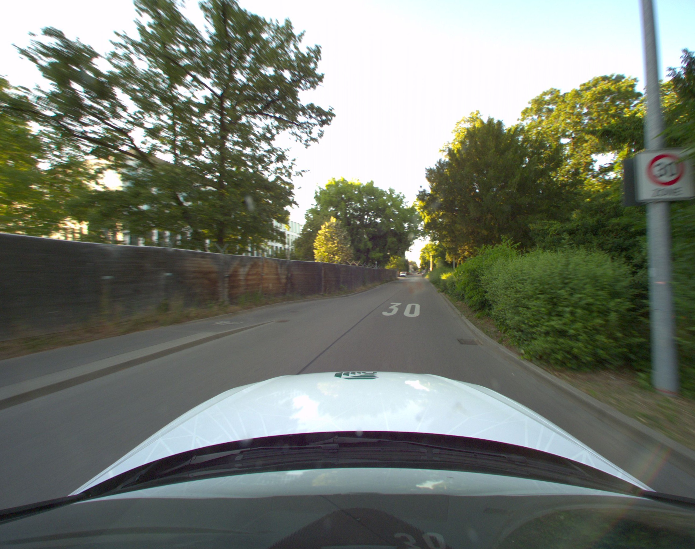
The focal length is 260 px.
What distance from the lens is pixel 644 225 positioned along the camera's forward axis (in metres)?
3.78

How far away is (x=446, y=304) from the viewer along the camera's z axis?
41.6 ft

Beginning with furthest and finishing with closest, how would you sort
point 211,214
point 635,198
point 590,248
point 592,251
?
point 211,214 → point 590,248 → point 592,251 → point 635,198

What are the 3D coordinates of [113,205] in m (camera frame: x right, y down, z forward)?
(-8.30, -2.31, 9.02)

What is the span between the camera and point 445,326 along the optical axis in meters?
7.61

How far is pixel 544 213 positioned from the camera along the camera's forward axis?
13288mm

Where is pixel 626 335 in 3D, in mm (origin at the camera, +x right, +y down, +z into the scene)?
(4203, 940, 3984)

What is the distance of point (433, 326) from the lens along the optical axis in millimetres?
7618

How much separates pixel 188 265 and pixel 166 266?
2.60 ft

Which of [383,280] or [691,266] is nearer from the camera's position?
[691,266]

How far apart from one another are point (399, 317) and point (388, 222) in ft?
105

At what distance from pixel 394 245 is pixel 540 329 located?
3580 centimetres

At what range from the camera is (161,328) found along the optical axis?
7.36 metres

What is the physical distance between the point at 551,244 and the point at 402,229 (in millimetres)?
30800

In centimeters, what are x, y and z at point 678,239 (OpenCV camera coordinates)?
(451, -46, 359)

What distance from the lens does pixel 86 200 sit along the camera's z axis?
860 centimetres

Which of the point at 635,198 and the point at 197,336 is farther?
the point at 197,336

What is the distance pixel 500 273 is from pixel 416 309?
4.97 metres

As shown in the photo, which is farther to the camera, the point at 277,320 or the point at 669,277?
the point at 277,320

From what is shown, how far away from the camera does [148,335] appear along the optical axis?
6579 millimetres

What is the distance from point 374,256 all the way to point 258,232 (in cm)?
2549

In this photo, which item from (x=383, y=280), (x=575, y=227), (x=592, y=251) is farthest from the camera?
(x=383, y=280)

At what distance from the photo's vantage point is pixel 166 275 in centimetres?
822
